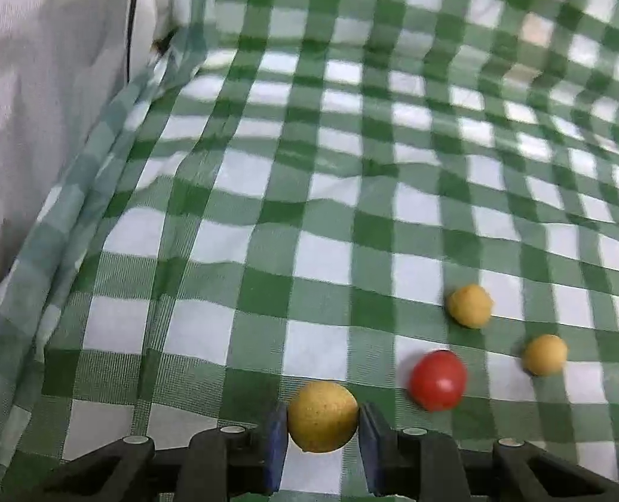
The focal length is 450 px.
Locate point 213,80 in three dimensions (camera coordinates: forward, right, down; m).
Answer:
(0.370, -0.085, -0.153)

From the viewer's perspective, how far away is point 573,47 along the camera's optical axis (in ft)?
1.243

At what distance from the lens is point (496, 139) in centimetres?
37.5

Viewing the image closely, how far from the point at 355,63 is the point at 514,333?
0.297m

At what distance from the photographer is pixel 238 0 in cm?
37.5

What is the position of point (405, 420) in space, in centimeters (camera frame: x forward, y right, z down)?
(21.3, 5.0, 8.7)

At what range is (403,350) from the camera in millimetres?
238

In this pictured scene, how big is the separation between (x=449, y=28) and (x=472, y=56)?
3.9cm

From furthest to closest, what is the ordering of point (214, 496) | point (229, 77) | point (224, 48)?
point (224, 48) > point (229, 77) > point (214, 496)

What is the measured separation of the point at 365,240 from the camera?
28.0cm

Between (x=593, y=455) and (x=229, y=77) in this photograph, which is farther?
(x=229, y=77)

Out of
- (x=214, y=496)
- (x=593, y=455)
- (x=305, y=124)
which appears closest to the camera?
(x=214, y=496)

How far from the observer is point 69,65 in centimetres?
23.4

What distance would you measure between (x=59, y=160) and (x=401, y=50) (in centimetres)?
32.8

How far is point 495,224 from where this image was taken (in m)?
0.309

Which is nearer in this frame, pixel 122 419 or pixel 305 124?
pixel 122 419

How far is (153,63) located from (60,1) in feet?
0.499

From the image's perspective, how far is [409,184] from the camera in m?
0.315

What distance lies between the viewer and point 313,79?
0.389 m

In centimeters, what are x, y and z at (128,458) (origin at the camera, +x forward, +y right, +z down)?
(8.1, -3.9, 4.3)

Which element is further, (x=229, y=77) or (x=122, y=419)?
(x=229, y=77)

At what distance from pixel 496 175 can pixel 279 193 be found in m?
0.184

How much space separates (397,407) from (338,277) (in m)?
0.083
